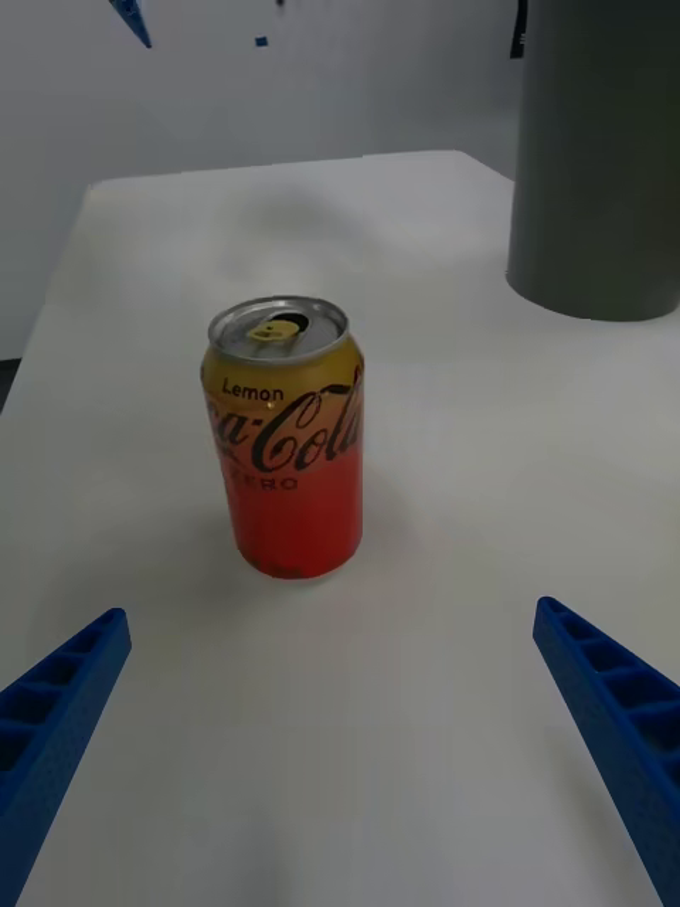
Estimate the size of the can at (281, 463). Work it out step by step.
True size ≈ 12.7 cm
Edges: (281, 296), (281, 577)
Size in the image = 577 − 296 = 281 px
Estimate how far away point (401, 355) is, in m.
0.437
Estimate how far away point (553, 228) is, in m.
0.451
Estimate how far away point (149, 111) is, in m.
1.429
